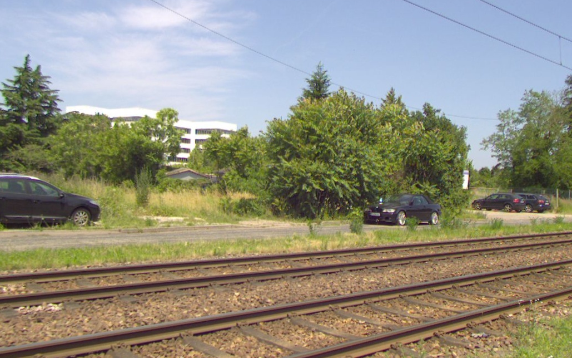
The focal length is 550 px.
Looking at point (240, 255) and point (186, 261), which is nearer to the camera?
point (186, 261)

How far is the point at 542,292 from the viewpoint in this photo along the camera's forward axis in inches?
294

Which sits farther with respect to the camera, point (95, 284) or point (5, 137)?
point (5, 137)

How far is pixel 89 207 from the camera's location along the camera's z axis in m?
17.1

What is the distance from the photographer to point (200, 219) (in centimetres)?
1994

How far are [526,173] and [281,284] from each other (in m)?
68.0

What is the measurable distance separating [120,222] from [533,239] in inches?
516

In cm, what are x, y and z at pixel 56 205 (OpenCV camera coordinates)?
(-677, 74, 1615)

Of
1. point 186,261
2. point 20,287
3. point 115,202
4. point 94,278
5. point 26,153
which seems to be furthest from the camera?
point 26,153

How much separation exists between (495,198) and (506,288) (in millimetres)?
37352

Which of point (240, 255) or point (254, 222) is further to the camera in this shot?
point (254, 222)

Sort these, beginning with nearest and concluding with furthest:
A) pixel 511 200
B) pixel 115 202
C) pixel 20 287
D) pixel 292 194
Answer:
pixel 20 287
pixel 115 202
pixel 292 194
pixel 511 200

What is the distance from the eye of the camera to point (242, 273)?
334 inches

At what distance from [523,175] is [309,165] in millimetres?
54093

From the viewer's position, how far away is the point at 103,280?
814cm

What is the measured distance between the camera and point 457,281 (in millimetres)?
9000

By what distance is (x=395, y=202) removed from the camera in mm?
23469

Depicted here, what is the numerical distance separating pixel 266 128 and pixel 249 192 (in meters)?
2.71

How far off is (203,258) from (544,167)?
210ft

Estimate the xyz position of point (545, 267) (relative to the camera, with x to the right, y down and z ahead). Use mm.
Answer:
(5227, 1720, 11207)

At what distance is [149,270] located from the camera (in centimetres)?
904

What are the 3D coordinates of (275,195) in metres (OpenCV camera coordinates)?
(-0.43, 0.69, 23.26)

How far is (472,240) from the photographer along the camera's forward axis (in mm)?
16156
